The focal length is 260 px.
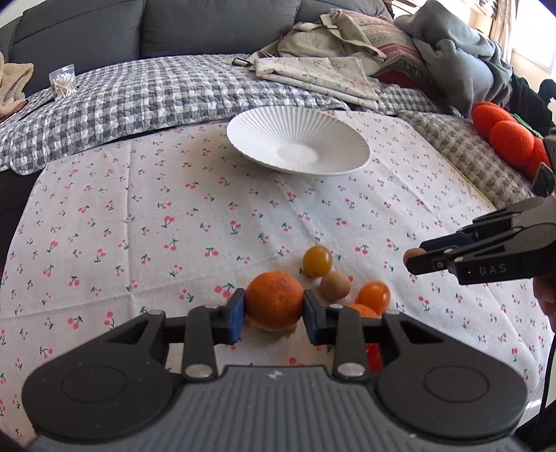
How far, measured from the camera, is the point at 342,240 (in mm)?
282

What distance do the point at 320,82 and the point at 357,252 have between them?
0.437m

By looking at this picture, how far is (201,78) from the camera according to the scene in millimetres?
460

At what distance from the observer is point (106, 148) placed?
0.364 metres

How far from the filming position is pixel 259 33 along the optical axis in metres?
0.720

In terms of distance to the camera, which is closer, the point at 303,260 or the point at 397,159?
the point at 303,260

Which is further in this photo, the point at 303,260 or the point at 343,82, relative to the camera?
the point at 343,82

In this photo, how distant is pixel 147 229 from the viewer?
0.263 meters

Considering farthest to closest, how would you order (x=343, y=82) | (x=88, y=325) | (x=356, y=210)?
(x=343, y=82)
(x=356, y=210)
(x=88, y=325)

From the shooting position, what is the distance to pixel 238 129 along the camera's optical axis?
14.30 inches

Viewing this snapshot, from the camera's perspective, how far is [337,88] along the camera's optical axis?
0.524 meters

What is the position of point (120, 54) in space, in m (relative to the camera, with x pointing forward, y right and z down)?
(0.617, -0.536, -0.622)

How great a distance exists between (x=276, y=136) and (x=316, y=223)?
185 mm

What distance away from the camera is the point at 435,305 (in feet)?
0.766

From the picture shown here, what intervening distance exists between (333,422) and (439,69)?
2.856ft

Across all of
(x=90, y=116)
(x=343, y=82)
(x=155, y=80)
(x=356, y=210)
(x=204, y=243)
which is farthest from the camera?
(x=343, y=82)

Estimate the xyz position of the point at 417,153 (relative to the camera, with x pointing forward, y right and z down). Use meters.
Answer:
(0.465, 0.299, -0.169)

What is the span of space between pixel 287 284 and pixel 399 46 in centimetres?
86.3

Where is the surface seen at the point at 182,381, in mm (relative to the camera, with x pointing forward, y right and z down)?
(56, -24, 39)

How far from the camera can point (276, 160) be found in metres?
0.360

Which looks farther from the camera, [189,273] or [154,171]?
[154,171]

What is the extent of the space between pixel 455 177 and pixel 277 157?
0.375 metres

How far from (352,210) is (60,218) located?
1.265ft
